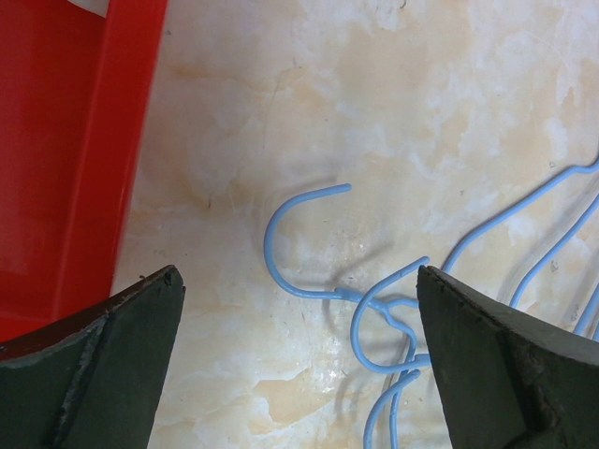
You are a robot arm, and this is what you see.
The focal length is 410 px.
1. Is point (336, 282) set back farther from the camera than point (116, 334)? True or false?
true
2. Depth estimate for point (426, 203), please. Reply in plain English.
Around 221 mm.
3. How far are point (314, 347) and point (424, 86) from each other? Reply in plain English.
Estimated: 149 mm.
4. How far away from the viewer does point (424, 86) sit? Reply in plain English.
It's about 213 mm away.
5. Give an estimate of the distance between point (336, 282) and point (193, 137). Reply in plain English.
About 102 mm, straight-line.
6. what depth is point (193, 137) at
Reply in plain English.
Somewhere near 186 mm.
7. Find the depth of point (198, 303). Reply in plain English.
195 mm.
